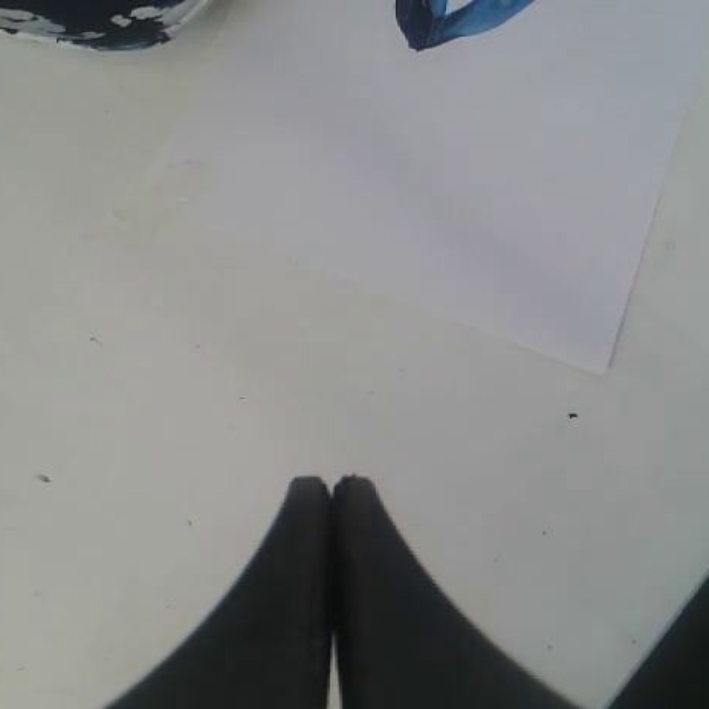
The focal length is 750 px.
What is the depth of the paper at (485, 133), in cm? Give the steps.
True size: about 20.6 cm
Edges: (220, 51), (660, 188)
Size in the image = sqrt((660 - 220)^2 + (188 - 51)^2) = 461 px
Depth = focal length * true size / size in the image = 750 * 20.6 / 461 = 33.5 cm
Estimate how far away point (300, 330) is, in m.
0.315
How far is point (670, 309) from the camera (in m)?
0.318
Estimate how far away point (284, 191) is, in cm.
33.0
